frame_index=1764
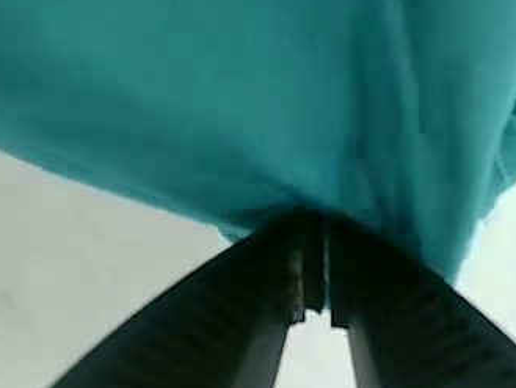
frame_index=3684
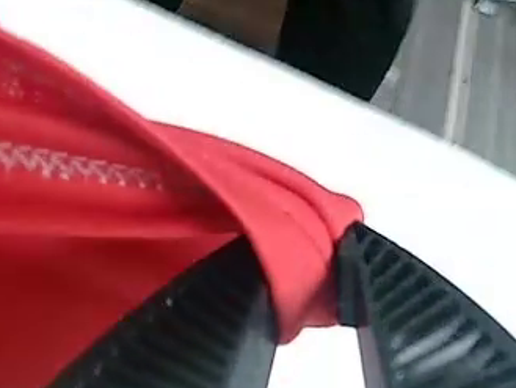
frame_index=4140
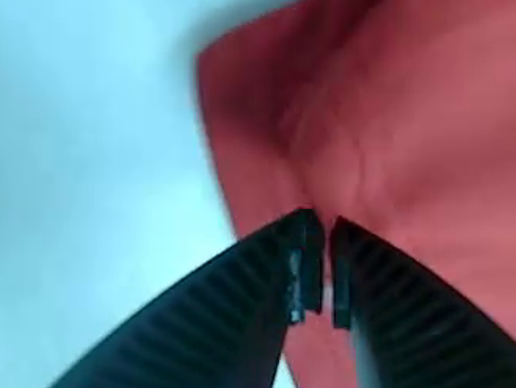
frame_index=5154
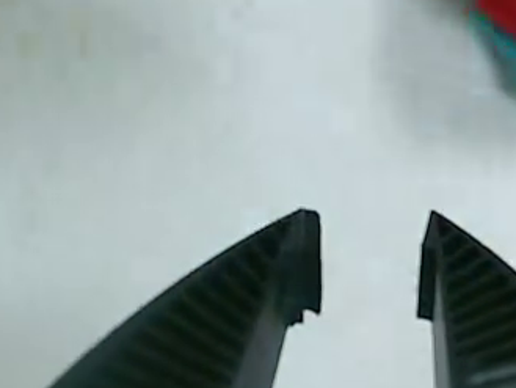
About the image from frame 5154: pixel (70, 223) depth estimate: 224 mm.
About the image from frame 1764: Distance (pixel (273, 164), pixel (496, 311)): 56 mm.
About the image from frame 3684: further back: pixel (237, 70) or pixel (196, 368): Pixel (237, 70).
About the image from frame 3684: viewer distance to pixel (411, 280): 111 mm.
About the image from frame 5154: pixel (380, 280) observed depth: 227 mm.
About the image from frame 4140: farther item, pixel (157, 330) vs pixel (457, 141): Pixel (457, 141).
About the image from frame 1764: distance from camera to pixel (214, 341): 99 mm.
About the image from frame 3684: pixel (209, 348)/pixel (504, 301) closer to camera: Pixel (209, 348).
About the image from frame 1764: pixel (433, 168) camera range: 123 mm.
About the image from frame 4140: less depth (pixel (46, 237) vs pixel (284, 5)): Pixel (284, 5).
